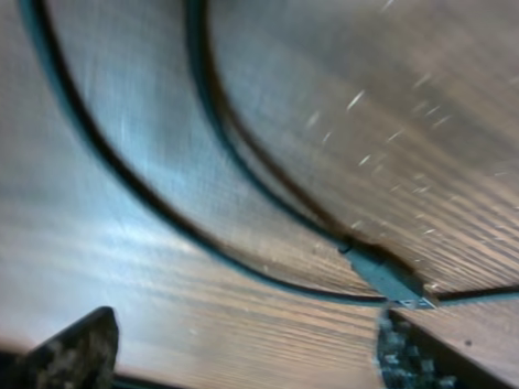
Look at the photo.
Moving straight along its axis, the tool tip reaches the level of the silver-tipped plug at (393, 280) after 3.8 cm.
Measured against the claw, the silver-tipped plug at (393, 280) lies right.
